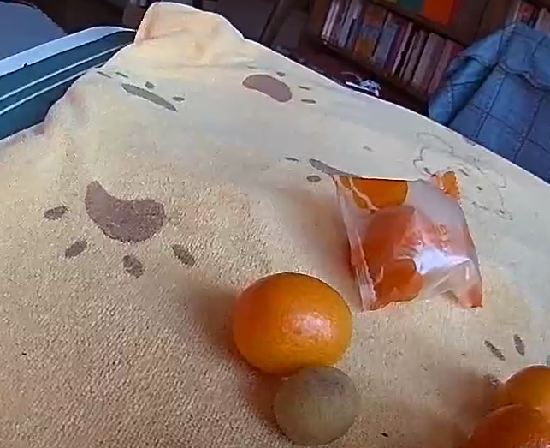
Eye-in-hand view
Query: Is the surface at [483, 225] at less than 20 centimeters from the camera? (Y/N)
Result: N
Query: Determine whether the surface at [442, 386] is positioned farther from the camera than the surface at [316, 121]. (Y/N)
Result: N
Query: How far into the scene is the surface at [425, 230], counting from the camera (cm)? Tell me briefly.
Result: From the lens, the surface at [425, 230] is about 25.0 centimeters away.
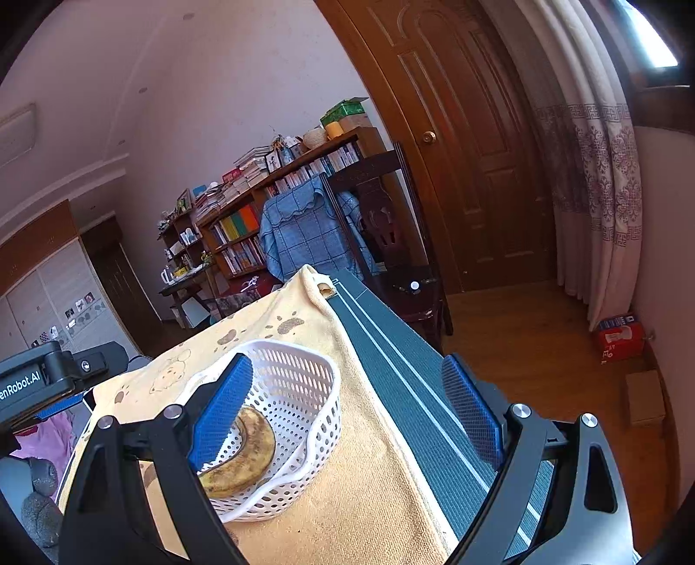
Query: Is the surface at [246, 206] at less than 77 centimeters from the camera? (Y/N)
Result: N
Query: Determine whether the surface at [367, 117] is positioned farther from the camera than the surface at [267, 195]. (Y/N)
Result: N
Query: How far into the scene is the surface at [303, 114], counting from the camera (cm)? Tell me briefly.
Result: From the lens, the surface at [303, 114] is about 137.7 centimeters away.
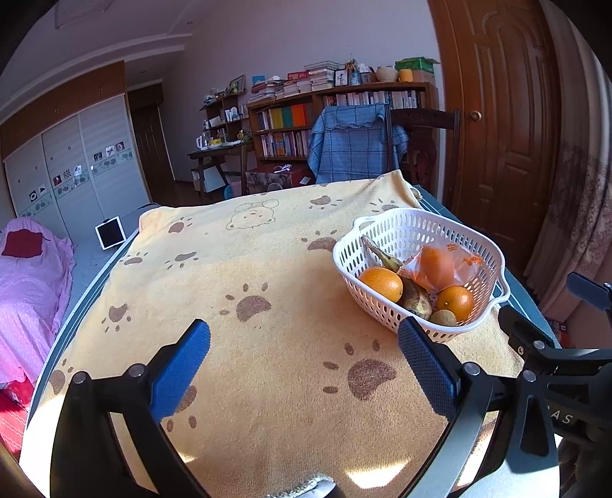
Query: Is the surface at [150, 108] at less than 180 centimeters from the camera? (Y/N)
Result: N
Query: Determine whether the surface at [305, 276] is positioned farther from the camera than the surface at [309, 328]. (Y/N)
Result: Y
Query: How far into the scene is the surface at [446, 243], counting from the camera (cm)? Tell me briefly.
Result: From the lens, the surface at [446, 243] is about 26.4 centimeters away.
